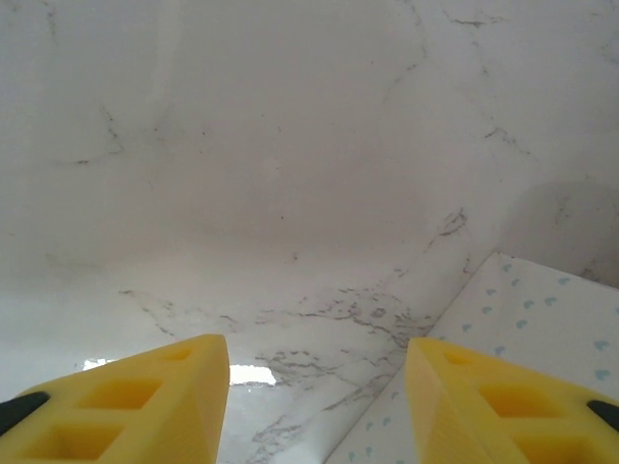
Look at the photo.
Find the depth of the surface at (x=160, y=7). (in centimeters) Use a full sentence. Seen from the camera, the surface at (x=160, y=7) lies at a depth of 10.4 cm.
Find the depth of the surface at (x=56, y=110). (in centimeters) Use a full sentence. Seen from the camera, the surface at (x=56, y=110) lies at a depth of 10.1 cm.
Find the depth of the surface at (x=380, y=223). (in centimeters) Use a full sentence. Seen from the camera, the surface at (x=380, y=223) lies at a depth of 14.0 cm.
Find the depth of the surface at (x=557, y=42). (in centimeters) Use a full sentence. Seen from the camera, the surface at (x=557, y=42) lies at a depth of 15.1 cm.
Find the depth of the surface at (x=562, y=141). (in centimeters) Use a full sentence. Seen from the camera, the surface at (x=562, y=141) lies at a depth of 16.2 cm.
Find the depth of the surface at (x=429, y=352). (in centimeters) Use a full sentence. Seen from the camera, the surface at (x=429, y=352) lies at a depth of 8.1 cm.
